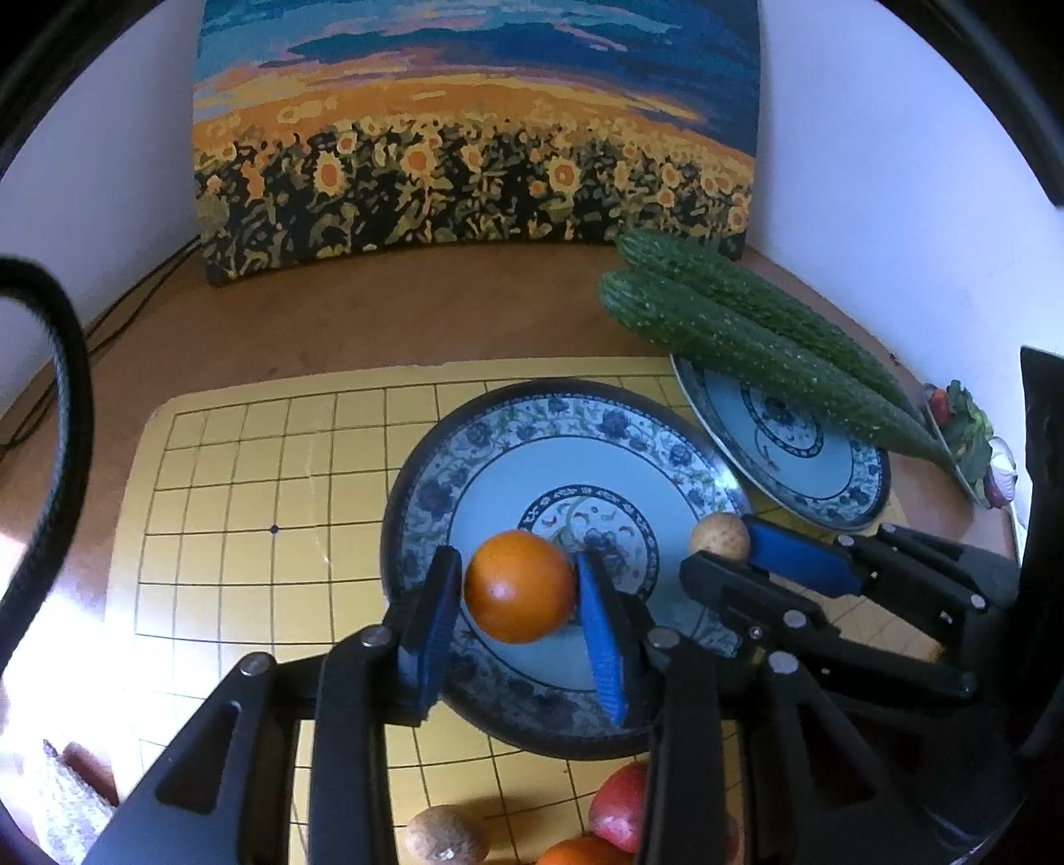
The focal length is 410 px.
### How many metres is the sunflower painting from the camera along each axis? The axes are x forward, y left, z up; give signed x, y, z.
(0.192, 0.106, 0.221)

